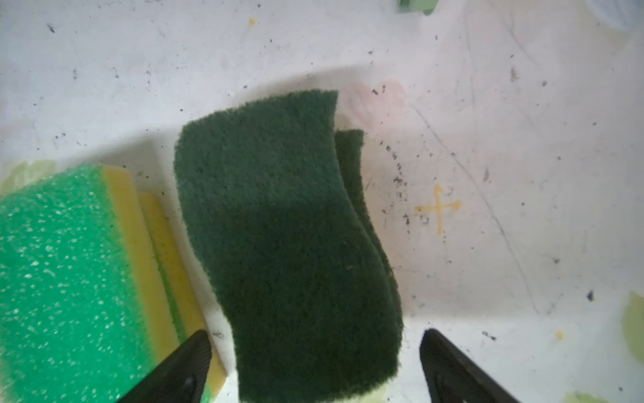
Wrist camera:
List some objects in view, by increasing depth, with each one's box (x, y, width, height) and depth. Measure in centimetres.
1. dark green scouring pad: [174, 90, 228, 313], 8.5 cm
2. green and yellow sponge: [139, 193, 87, 210], 12.6 cm

